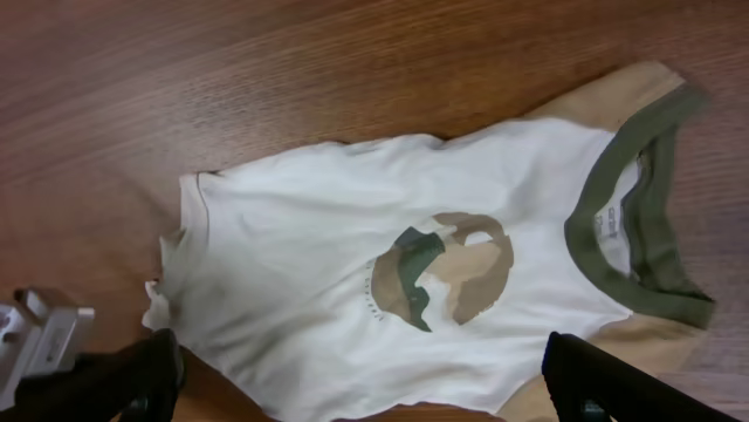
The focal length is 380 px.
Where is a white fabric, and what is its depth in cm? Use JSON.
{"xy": [293, 217], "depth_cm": 26.3}
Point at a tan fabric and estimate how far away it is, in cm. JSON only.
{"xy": [651, 341], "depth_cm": 22.5}
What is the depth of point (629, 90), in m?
0.202
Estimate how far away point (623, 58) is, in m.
0.200
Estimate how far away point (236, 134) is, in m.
0.261
